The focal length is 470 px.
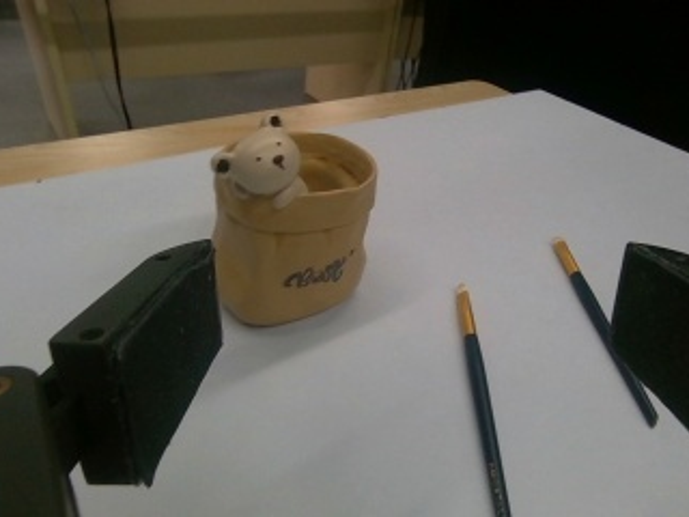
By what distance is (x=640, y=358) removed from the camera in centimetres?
9.0

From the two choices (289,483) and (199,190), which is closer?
(289,483)

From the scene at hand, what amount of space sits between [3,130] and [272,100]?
1073 mm

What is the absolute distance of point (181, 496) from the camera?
0.174 metres

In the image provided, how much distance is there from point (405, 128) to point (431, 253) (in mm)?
206

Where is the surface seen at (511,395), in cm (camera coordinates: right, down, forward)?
(8.2, 6.7, 22.5)

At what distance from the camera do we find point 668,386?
8.3 centimetres

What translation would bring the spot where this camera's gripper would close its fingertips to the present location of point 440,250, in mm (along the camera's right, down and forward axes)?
(49, -13, 200)

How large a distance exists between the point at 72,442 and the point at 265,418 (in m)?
0.143

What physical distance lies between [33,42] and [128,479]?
1932 mm

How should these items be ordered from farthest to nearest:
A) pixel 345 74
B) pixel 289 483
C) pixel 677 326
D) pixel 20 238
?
pixel 345 74 → pixel 20 238 → pixel 289 483 → pixel 677 326

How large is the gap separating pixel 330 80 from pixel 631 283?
2242 mm

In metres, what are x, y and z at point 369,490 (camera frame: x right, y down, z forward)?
(0.010, 0.091, 0.182)

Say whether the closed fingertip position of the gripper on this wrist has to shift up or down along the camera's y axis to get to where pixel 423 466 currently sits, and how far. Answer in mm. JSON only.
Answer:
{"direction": "down", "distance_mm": 79}

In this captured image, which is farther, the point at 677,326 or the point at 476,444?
the point at 476,444

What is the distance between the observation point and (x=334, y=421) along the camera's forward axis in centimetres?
20.5

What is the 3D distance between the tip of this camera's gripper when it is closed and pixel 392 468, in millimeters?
110

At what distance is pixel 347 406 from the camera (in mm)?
212

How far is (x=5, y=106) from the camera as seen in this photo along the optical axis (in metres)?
1.967

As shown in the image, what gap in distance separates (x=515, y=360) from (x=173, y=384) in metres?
0.203

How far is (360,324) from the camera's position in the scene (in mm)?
253

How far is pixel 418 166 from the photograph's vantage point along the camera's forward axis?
40.5 cm

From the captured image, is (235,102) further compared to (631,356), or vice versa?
(235,102)

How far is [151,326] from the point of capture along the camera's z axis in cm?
7.5

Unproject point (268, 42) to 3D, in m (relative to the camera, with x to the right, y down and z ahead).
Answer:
(-0.257, -0.732, 1.589)

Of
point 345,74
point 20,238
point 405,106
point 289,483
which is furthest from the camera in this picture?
point 345,74

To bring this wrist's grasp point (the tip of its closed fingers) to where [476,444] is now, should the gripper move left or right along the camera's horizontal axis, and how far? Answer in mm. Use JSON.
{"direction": "right", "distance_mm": 43}
